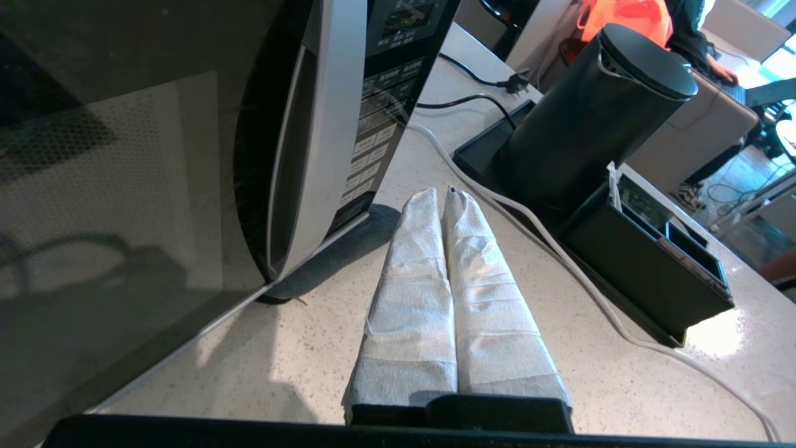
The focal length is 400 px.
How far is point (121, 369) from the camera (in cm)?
23.9
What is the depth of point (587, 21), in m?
1.55
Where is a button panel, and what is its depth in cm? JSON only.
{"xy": [385, 111], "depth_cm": 25.9}
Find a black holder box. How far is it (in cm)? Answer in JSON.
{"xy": [653, 268], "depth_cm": 43.7}
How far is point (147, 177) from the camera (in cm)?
15.6
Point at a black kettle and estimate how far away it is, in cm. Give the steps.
Location: (585, 111)
Edges: (552, 87), (627, 157)
Span in pixels = √((627 - 552)² + (157 - 87)²) = 103 px
True span ≈ 11.5 cm
Depth = focal length × true span / span in pixels = 400 × 11.5 / 103 = 44.7 cm
